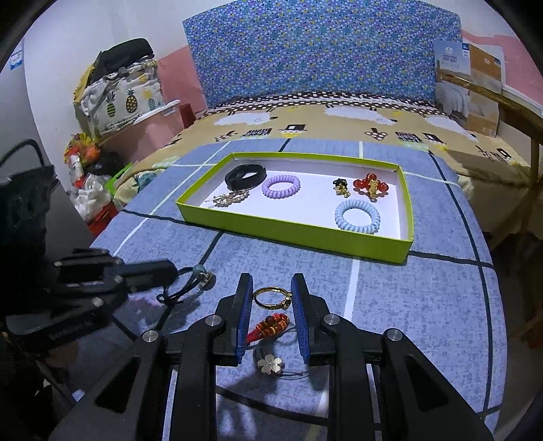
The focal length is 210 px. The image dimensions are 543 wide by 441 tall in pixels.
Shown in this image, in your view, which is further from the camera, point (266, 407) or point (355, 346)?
point (266, 407)

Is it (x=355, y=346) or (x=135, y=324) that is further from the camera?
(x=135, y=324)

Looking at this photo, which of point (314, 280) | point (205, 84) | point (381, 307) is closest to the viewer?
point (381, 307)

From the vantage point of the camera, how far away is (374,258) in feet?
0.593

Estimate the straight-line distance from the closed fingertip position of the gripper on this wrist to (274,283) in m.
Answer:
0.059

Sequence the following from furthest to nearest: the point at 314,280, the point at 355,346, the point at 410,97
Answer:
1. the point at 410,97
2. the point at 314,280
3. the point at 355,346

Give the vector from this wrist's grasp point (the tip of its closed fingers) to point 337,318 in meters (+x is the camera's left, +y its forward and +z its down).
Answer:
(-0.027, -0.052, 0.001)

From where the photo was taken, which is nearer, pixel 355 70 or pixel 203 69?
pixel 355 70

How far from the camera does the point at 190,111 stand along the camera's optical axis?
1.269 metres

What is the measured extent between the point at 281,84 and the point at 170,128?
0.775m

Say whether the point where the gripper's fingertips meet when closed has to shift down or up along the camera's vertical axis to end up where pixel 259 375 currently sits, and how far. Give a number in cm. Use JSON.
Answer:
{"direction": "down", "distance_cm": 7.3}

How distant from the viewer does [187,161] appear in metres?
0.452

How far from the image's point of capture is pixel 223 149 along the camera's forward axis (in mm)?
458

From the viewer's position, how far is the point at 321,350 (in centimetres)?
6.5

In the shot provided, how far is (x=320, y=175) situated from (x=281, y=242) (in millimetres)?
140

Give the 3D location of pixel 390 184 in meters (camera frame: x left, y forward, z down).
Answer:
(-0.175, 0.265, -0.064)

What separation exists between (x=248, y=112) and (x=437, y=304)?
116.1 cm

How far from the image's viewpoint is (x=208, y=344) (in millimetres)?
65

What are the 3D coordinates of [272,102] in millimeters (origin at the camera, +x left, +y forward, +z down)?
(-15, 1131, -780)

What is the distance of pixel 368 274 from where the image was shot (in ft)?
0.572

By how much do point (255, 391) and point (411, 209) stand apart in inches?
8.49

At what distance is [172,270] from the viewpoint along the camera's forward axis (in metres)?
0.149

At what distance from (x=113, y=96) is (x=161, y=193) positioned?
91.3 centimetres

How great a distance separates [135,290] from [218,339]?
0.093m

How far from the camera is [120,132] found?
33.38 inches

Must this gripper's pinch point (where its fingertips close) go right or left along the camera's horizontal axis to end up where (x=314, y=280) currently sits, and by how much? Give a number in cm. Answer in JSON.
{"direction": "right", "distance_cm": 3.9}

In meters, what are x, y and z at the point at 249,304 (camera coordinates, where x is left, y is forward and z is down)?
(0.011, 0.104, 0.040)
